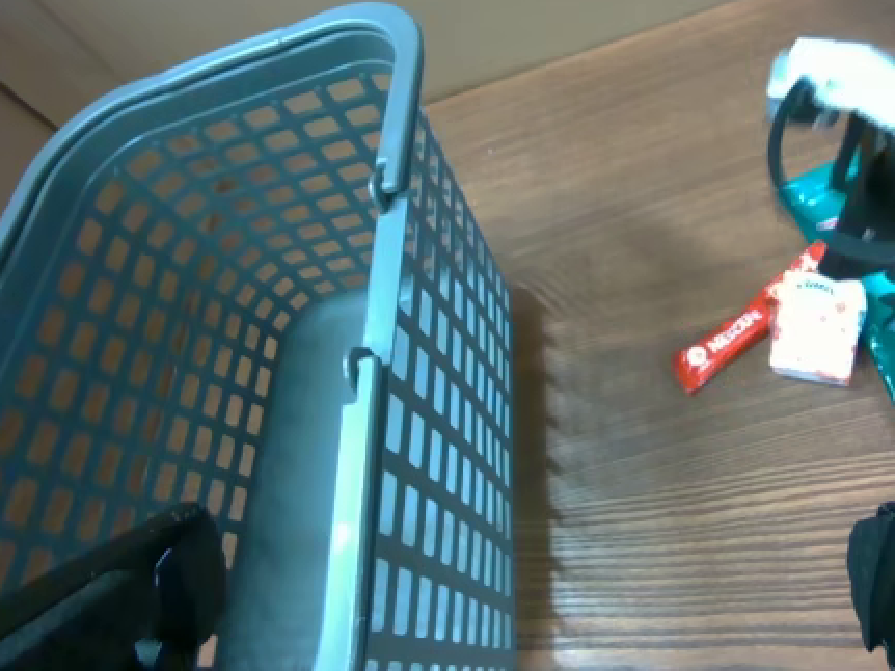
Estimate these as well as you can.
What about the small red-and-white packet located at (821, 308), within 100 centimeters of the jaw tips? Yes.
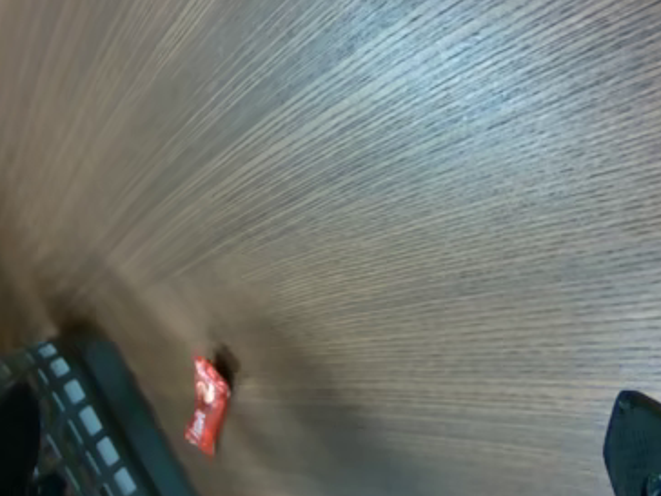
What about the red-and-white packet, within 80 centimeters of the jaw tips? Yes.
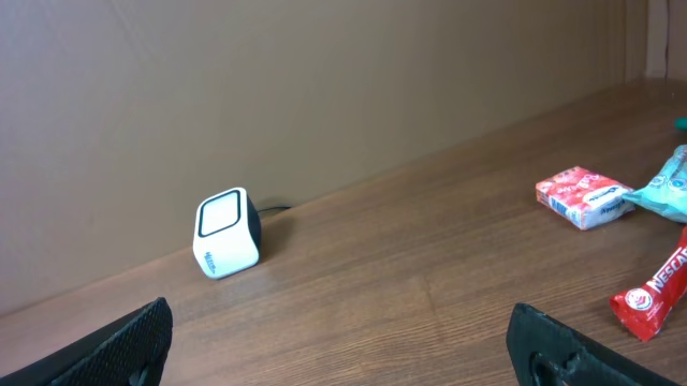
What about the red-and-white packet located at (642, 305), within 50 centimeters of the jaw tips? Yes.
